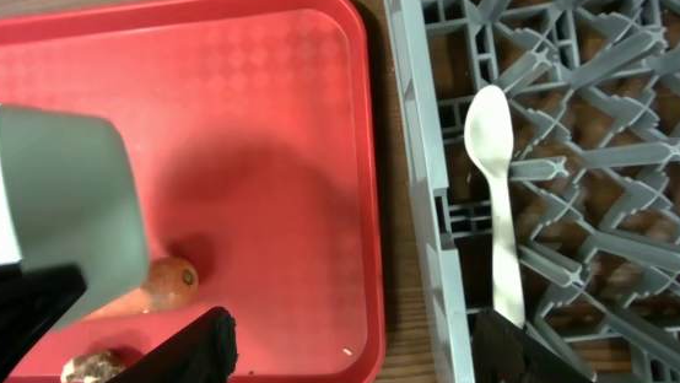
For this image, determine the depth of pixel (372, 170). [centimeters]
about 27.3 cm

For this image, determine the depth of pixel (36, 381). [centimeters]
about 33.0 cm

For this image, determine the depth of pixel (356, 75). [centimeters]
about 28.0 cm

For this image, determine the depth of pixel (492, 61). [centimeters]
about 25.8 cm

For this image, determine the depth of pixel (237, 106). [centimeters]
about 30.0 cm

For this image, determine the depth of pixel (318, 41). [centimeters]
about 29.0 cm

